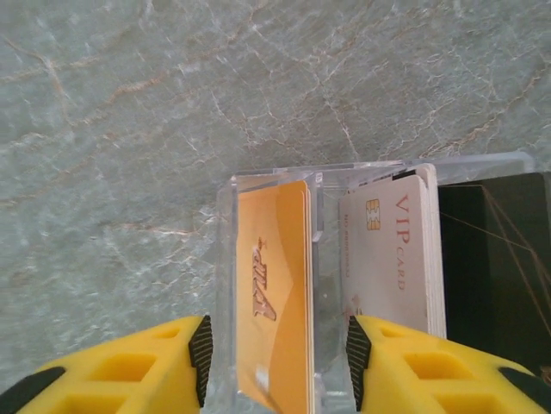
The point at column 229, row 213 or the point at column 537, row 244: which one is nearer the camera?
The point at column 537, row 244.
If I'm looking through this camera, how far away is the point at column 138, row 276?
17.6 cm.
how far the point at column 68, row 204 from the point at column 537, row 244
21.0 cm.
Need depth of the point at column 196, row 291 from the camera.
17.2 cm.
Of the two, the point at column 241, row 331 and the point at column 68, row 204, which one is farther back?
The point at column 68, row 204.
